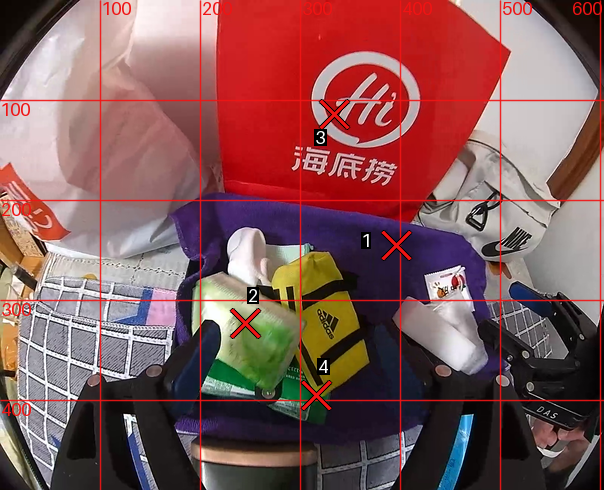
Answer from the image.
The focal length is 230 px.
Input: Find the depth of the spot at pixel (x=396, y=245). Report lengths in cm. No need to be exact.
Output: 26 cm.
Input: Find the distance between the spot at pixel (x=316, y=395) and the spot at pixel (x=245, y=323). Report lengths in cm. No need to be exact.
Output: 8 cm.
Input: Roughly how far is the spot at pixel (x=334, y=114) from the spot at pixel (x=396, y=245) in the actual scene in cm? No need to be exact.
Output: 17 cm.
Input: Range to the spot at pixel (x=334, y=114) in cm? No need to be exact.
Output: 15 cm.
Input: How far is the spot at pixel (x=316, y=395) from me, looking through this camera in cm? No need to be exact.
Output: 15 cm.
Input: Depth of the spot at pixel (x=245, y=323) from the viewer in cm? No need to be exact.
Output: 13 cm.
